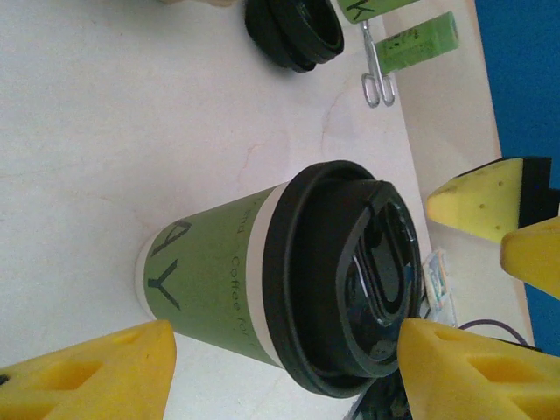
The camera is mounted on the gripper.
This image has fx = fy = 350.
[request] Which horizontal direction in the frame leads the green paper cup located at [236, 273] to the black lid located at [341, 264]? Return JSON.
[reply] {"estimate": "right"}
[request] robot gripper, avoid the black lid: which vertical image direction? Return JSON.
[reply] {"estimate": "down"}
